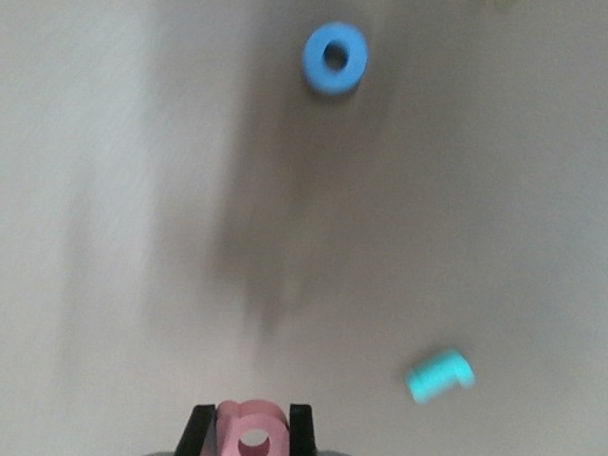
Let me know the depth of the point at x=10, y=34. 17.3 centimeters
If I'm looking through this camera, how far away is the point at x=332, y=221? 21.3 centimeters
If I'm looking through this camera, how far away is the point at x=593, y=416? 27.0 centimeters
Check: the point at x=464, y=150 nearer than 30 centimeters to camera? yes
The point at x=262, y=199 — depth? 20.5 centimeters
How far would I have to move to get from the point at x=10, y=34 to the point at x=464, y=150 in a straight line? 18.9 centimeters
